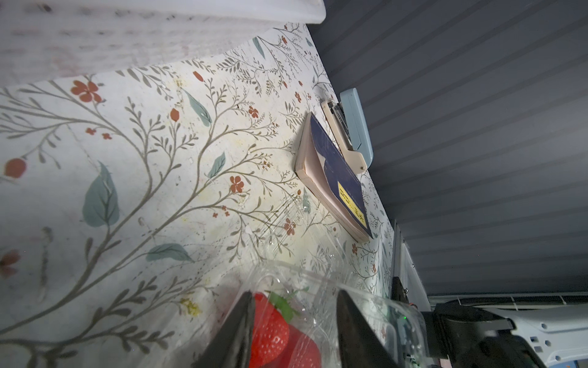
If the end effector should aim straight at the strawberry at <270, 326>, what in-plane move is needed? Roughly is fine. Don't use digits.
=> One centimetre to the left and four centimetres down
Camera-to-strawberry at <270, 326> range? Roughly is fine. Don't use digits.
=> Thirteen centimetres
